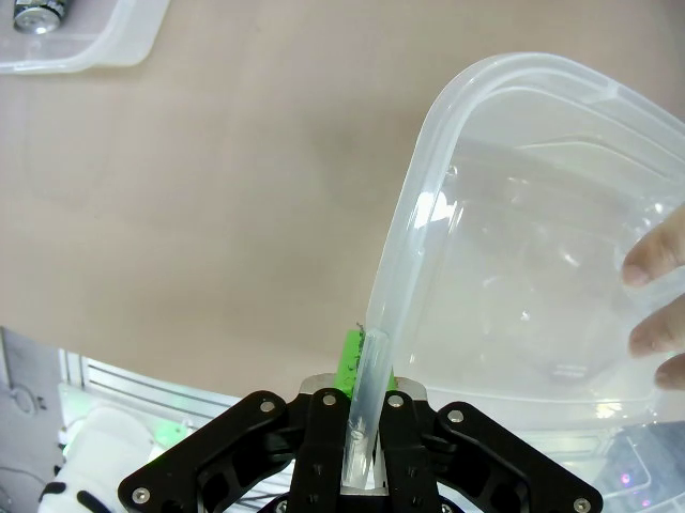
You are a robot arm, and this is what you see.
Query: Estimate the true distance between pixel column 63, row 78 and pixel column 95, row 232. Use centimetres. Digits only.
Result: 15.6
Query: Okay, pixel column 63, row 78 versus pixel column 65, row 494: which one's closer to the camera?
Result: pixel column 63, row 78
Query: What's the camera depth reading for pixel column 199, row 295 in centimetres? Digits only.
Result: 33.4
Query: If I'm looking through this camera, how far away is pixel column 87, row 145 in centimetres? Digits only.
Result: 29.0
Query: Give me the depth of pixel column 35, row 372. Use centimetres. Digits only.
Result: 129.1
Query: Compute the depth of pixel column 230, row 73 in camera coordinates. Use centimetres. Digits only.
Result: 28.4
